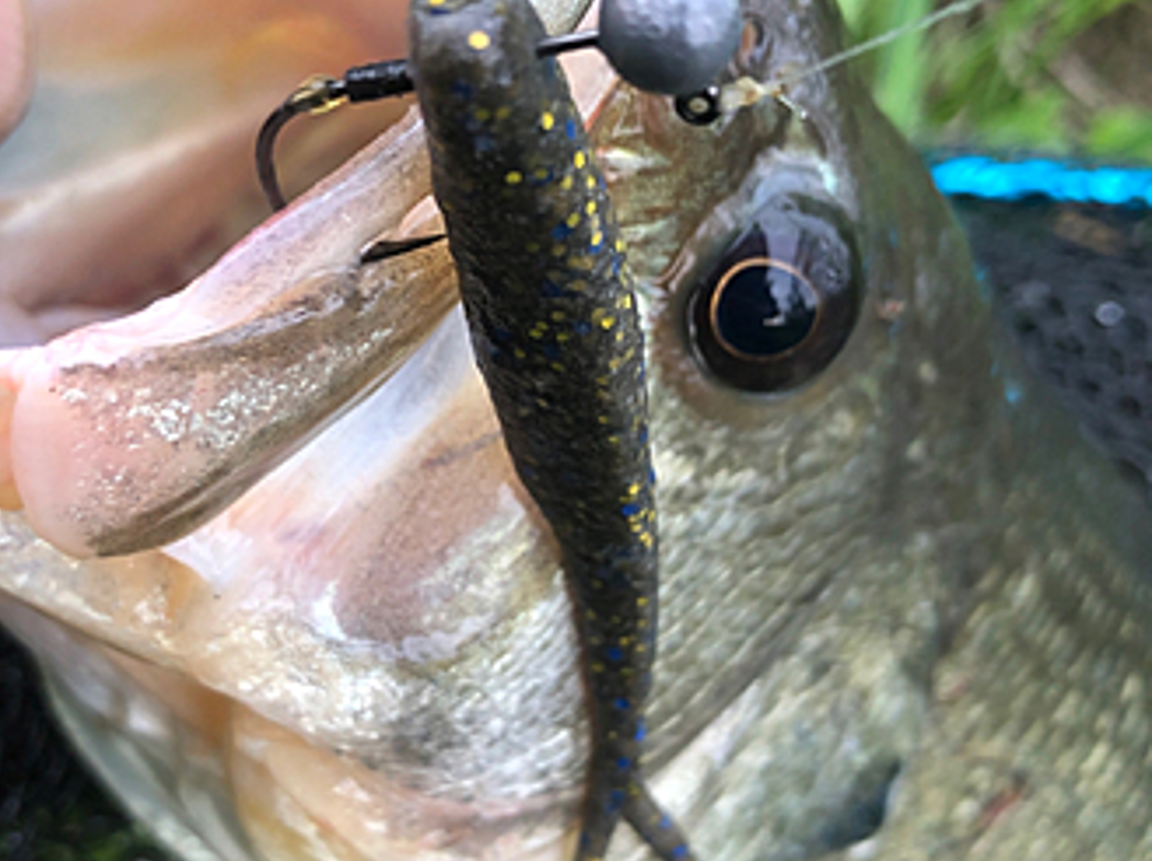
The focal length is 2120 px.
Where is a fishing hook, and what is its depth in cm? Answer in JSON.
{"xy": [635, 36], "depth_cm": 11.3}
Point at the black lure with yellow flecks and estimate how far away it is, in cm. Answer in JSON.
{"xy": [551, 348], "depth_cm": 12.8}
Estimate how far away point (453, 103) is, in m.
0.11
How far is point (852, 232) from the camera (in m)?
0.17
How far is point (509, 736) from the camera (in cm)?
17.2
